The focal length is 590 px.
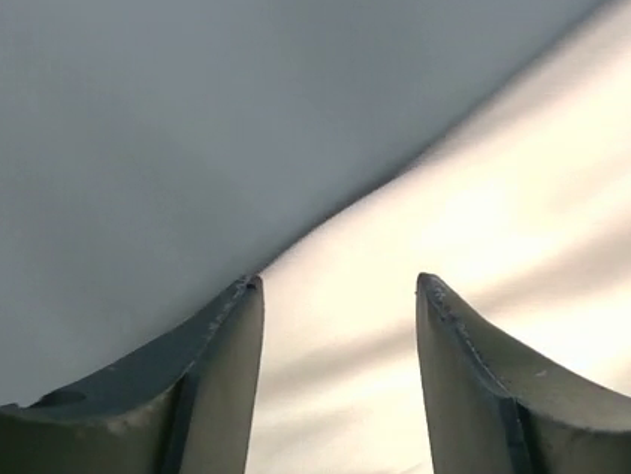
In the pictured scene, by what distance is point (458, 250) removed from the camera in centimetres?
23.1

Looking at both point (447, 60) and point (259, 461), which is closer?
point (447, 60)

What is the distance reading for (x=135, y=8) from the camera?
0.223m

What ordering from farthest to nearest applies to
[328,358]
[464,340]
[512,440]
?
[328,358], [464,340], [512,440]

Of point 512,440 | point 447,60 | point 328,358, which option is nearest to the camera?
point 512,440

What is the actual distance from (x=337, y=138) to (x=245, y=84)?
0.041 meters

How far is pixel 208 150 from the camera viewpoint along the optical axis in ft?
0.769

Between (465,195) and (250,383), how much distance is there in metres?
0.128

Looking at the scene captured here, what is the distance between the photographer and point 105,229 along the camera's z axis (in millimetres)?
249

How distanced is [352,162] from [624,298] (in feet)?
0.392

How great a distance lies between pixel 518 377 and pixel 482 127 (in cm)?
15.3

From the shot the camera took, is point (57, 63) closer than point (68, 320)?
Yes

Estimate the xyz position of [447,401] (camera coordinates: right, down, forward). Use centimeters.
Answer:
(2.4, 2.9, 10.5)

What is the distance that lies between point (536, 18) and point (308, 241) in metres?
0.120

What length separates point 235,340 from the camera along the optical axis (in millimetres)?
114

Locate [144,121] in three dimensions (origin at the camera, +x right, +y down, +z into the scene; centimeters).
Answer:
(-6.9, -4.6, 23.5)

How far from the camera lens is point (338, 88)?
22.2cm

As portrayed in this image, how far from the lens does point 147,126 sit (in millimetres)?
235

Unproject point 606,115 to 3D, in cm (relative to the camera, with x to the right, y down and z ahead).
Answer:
(10.8, -4.5, 21.1)

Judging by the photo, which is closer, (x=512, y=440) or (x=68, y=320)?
(x=512, y=440)

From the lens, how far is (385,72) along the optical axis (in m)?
0.218

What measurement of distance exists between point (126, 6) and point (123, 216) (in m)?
0.084

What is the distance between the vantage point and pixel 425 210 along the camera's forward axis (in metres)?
0.229
